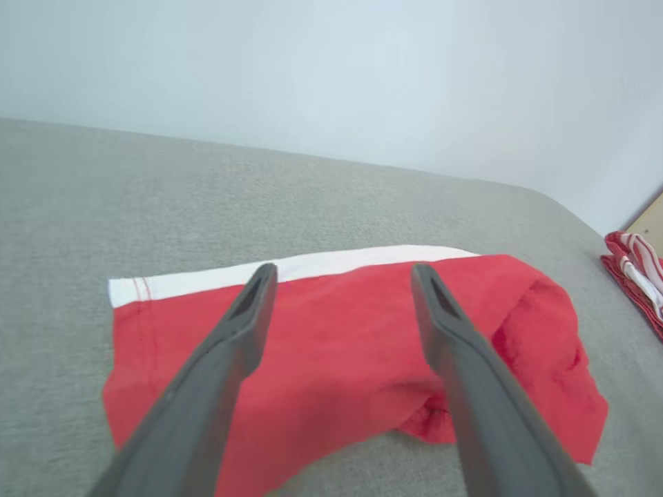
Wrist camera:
How far is the point at column 527, row 72 located from the point at column 83, row 351?
A. 473.5cm
B. 77.4cm
C. 258.9cm
D. 141.6cm
Answer:
B. 77.4cm
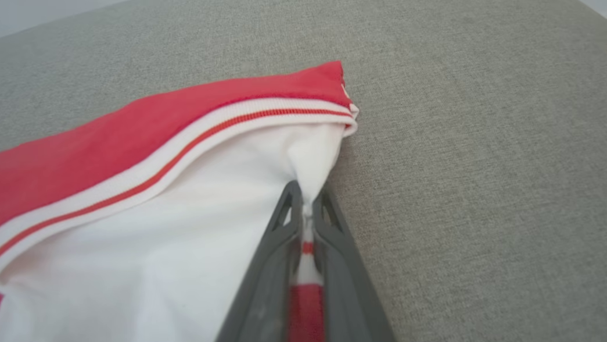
How far is the point at column 58, row 282 located from the point at column 540, row 25?
A. 76.0cm
B. 48.8cm
C. 31.3cm
D. 118.5cm
Answer:
C. 31.3cm
